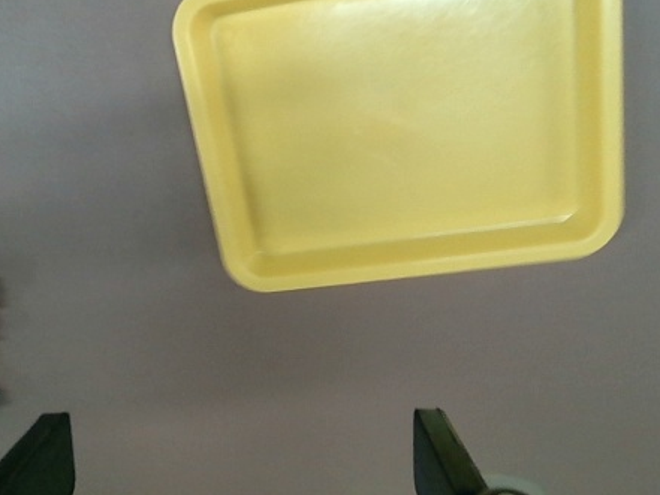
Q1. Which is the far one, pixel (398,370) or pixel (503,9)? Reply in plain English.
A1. Pixel (398,370) is the more distant one.

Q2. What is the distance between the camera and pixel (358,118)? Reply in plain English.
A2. Close to 486 millimeters.

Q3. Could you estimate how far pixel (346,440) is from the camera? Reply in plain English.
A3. The camera is 610 millimeters from pixel (346,440).

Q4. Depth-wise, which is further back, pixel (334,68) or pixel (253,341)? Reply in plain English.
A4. Pixel (253,341) sits farther back.

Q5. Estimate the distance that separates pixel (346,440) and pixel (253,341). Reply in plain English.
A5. Looks like 144 millimeters.

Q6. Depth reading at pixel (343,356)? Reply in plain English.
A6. 573 millimeters.

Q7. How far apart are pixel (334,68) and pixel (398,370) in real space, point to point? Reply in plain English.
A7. Best guess: 292 millimeters.

